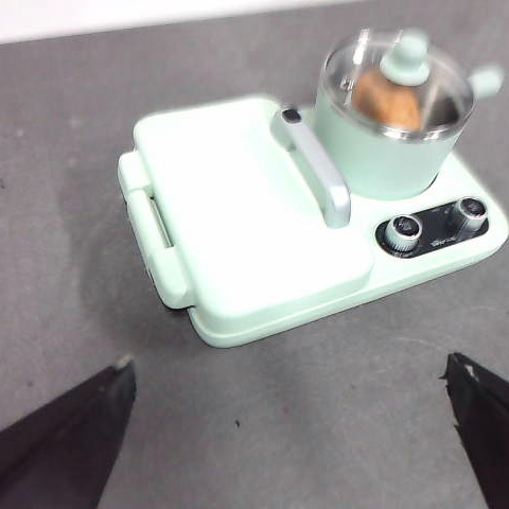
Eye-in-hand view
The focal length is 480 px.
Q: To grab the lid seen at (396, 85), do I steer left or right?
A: right
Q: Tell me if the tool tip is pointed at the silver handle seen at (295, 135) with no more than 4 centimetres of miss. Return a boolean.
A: true
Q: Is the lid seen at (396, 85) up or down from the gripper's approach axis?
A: up
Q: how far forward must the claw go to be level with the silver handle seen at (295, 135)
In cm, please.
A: 35.9 centimetres
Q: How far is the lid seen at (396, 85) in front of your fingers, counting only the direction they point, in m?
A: 0.390 metres
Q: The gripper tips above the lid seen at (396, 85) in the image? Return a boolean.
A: false
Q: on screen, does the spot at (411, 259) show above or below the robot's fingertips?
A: above
